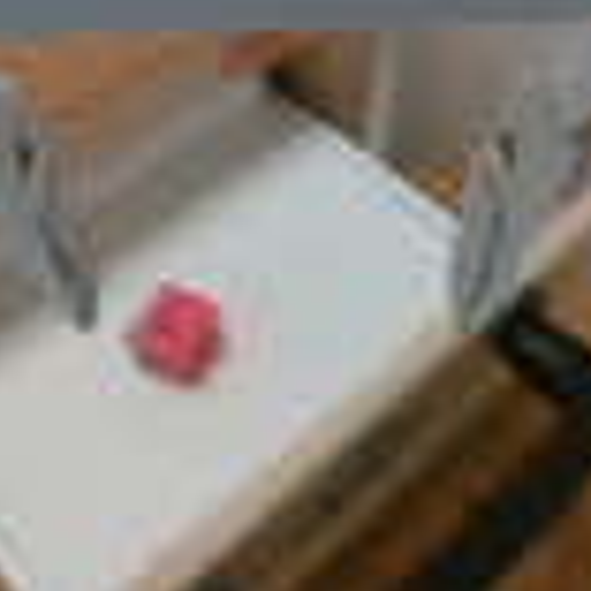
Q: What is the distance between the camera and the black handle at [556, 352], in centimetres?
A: Around 37.0 centimetres.
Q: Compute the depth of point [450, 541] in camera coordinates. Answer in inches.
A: Around 13.3 inches.
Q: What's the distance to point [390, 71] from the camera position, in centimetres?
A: Around 50.9 centimetres.
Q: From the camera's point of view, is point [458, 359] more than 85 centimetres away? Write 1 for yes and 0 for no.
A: 0
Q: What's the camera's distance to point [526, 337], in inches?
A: Around 14.8 inches.
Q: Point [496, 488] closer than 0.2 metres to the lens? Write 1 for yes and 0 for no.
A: 0
